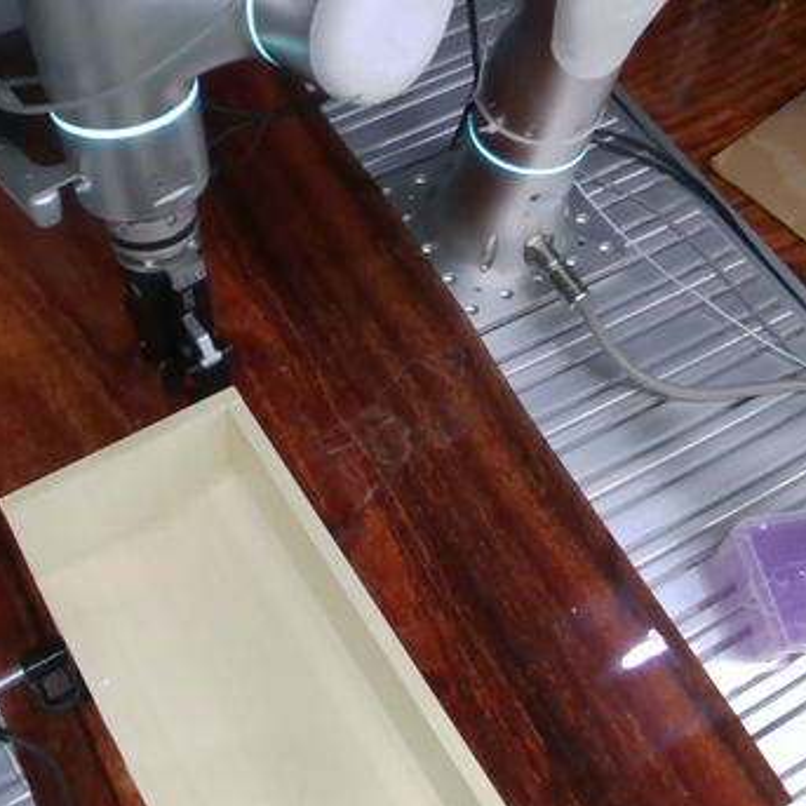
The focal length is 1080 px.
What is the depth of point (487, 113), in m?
1.056
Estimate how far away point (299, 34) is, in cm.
63.0
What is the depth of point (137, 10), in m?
0.639
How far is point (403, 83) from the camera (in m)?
0.657
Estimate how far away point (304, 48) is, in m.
0.632
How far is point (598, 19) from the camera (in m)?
0.899
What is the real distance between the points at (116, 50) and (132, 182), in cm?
9.5
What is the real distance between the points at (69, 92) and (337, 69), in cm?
17.1
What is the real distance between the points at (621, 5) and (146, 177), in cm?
45.3
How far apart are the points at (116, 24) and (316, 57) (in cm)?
12.0
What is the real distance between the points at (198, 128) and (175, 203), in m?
0.053
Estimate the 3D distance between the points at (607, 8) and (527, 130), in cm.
15.8
